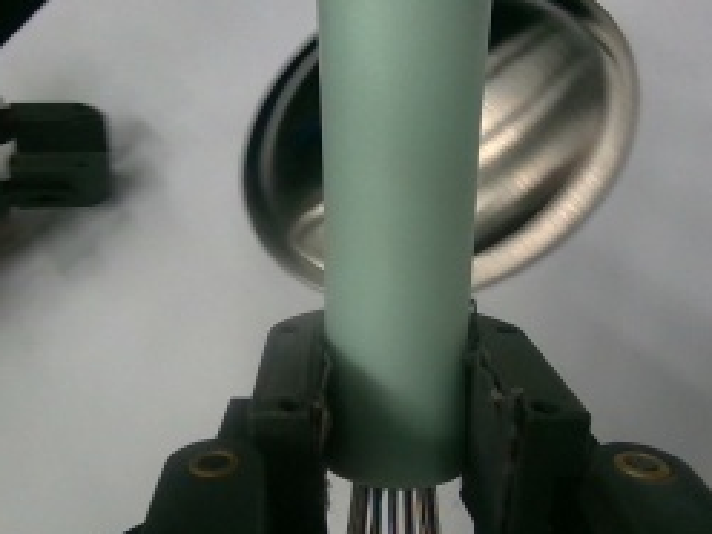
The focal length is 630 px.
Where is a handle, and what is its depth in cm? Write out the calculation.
Location: (397, 254)
Edge pixels: (325, 241), (472, 241)
Span in the image = 472 - 325 = 147 px
Physical span ≈ 2.1 cm
Distance = focal length · physical span / span in the image = 630 · 2.1 / 147 = 9.0 cm
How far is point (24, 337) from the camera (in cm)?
27.8
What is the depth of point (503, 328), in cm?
10.1
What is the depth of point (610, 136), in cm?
19.7
